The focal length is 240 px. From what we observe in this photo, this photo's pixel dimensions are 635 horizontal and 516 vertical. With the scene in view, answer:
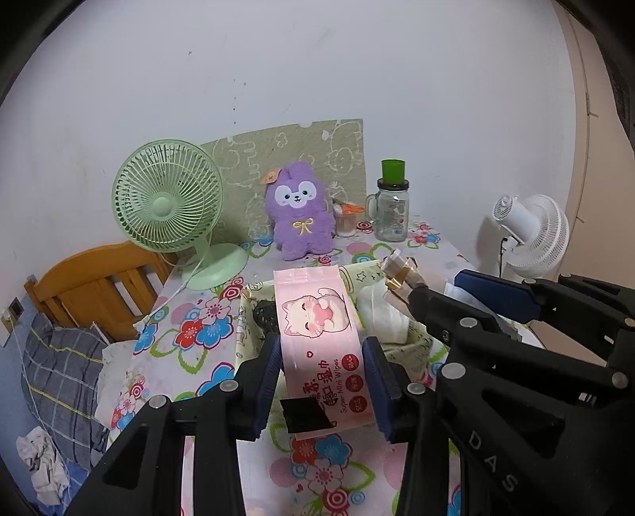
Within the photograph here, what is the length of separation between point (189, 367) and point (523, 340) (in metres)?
0.538

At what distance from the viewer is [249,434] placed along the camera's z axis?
0.204ft

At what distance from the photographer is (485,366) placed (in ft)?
0.194

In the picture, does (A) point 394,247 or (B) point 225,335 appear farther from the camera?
(A) point 394,247

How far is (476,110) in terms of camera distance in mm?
487

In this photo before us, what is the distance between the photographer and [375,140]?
53.6 cm

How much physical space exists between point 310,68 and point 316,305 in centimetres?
57.1

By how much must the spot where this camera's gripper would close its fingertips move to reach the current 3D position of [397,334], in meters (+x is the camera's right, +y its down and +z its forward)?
(0.080, 0.024, 0.111)

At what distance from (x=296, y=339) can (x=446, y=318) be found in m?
0.071

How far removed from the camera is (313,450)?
224 mm

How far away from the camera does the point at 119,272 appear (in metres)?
0.582

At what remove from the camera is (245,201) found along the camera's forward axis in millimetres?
583

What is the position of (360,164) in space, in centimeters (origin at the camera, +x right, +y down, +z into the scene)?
(10.4, -29.0, 57.0)

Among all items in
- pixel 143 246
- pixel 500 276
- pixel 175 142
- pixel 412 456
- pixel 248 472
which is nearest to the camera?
pixel 412 456

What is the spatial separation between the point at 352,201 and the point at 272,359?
1.933ft

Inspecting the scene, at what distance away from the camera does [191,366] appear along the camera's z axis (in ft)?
1.083

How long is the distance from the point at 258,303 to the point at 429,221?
0.605m

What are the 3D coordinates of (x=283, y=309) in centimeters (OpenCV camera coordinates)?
(-1.9, 1.7, 12.5)

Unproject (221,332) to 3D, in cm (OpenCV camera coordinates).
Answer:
(-16.8, 9.4, 38.5)

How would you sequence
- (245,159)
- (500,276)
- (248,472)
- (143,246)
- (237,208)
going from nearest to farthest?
(248,472)
(143,246)
(245,159)
(237,208)
(500,276)

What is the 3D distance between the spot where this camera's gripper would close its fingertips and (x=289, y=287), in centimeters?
3.4

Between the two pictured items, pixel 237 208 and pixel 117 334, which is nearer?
pixel 237 208

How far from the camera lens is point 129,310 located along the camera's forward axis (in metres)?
0.697

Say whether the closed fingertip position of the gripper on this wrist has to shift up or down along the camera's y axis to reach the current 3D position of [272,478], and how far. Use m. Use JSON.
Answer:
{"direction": "down", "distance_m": 0.186}

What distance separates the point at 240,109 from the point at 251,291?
437 mm

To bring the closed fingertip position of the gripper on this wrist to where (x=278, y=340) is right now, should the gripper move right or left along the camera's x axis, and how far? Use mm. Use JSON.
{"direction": "left", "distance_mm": 20}
